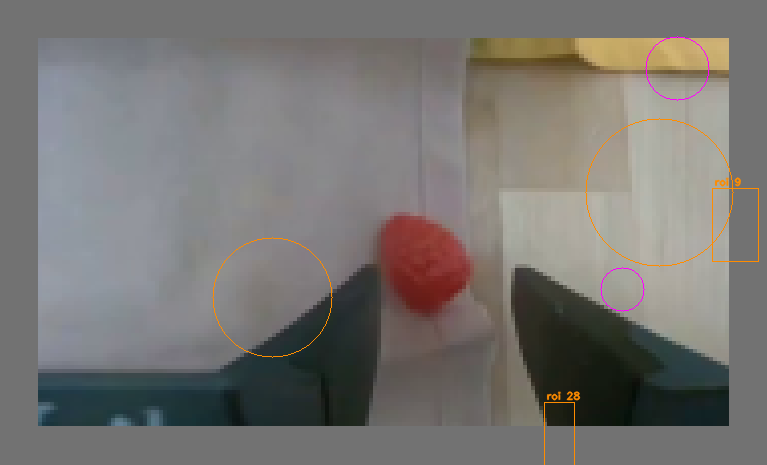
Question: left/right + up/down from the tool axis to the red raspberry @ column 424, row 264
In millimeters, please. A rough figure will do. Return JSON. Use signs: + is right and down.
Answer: {"right_mm": -3, "down_mm": -5}

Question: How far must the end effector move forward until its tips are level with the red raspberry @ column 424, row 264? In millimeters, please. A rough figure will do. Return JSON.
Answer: {"value_mm": 7}

